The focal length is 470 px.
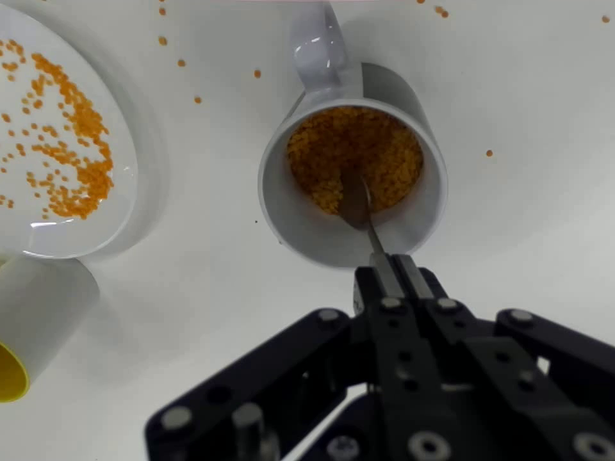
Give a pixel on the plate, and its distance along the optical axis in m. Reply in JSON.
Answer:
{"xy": [123, 169], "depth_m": 0.332}

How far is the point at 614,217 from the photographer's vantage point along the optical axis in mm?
310

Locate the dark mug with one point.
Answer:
[312,234]

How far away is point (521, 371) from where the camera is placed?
0.096 metres

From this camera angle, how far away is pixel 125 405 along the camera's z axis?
1.578ft

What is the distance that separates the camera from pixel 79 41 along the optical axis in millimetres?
292

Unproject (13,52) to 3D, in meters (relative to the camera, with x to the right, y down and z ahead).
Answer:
(-0.186, -0.113, 0.299)

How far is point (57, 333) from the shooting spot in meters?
0.359

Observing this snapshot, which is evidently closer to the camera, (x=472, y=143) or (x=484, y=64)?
(x=484, y=64)

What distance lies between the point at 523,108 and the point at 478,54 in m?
0.044

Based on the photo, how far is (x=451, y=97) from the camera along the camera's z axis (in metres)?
0.282

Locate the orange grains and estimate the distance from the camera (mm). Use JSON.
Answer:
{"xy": [395, 160], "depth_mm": 272}

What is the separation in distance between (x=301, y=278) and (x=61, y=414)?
33.4 cm

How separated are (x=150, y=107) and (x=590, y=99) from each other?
272 millimetres

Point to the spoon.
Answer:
(354, 202)

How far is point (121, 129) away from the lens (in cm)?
31.5

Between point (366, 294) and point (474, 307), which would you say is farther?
point (474, 307)

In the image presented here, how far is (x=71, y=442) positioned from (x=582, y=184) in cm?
56.5

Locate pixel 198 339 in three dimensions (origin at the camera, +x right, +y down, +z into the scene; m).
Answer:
(-0.097, 0.098, 0.418)

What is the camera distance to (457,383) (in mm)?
107

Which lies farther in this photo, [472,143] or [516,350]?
[472,143]
